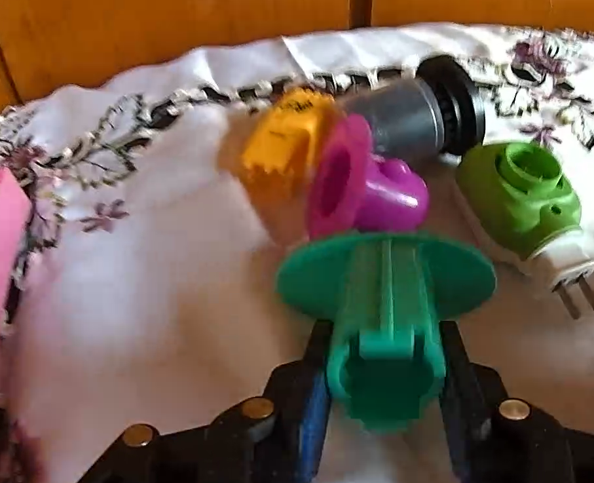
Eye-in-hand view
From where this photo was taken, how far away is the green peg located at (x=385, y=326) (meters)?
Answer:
0.090 m
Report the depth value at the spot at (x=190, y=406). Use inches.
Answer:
5.1 in
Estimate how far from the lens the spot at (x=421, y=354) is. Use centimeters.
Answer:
9.1 cm
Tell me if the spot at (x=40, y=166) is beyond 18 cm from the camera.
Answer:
yes
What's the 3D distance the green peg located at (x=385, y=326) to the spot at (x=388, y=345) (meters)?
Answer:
0.005 m
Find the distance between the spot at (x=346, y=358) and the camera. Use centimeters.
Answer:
9.3 cm
